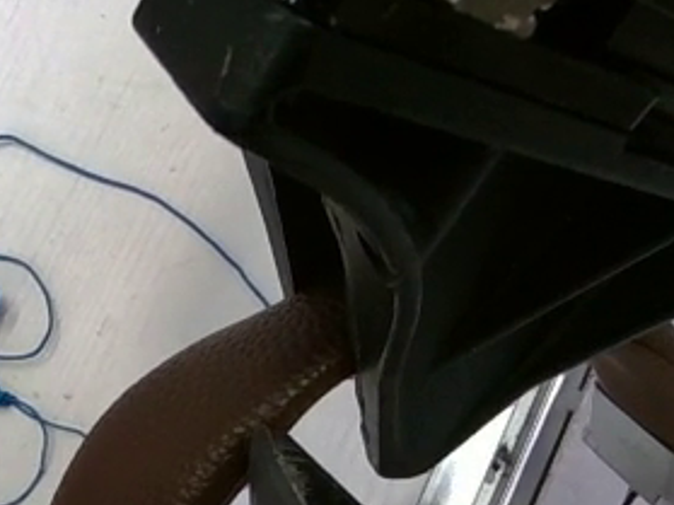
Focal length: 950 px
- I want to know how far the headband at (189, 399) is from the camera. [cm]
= 15.3
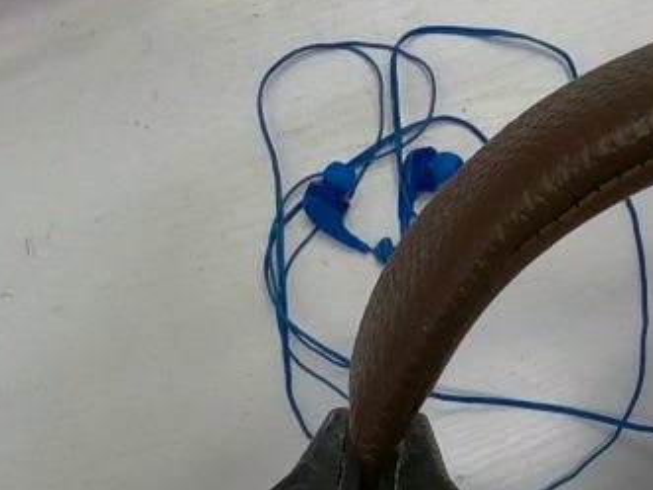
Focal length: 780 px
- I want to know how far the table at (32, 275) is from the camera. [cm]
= 28.7
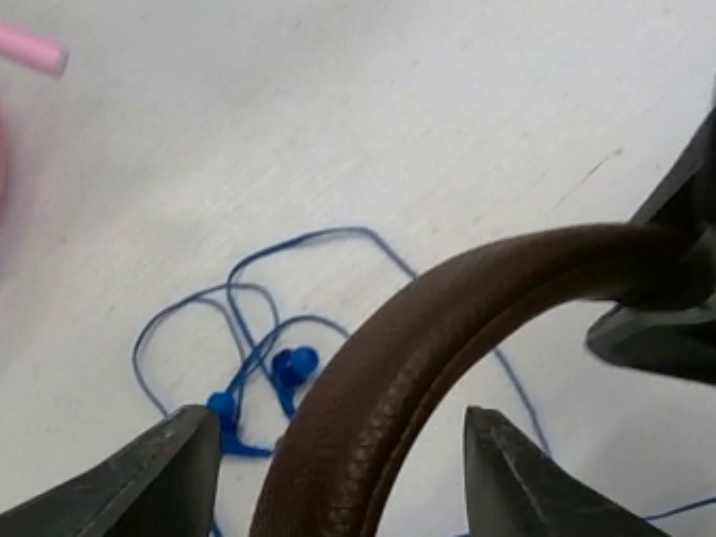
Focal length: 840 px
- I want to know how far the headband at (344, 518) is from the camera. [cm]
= 10.8
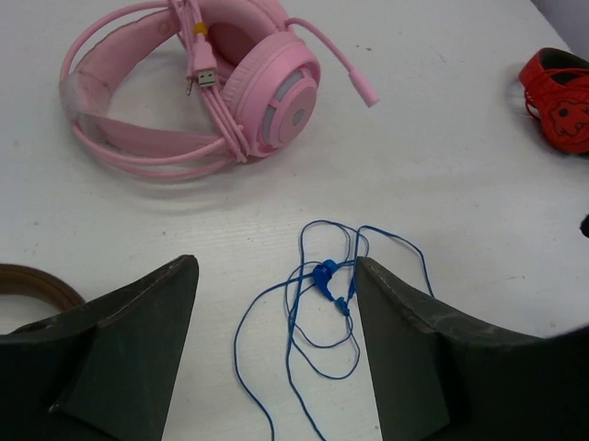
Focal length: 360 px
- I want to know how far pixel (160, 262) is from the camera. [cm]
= 28.2
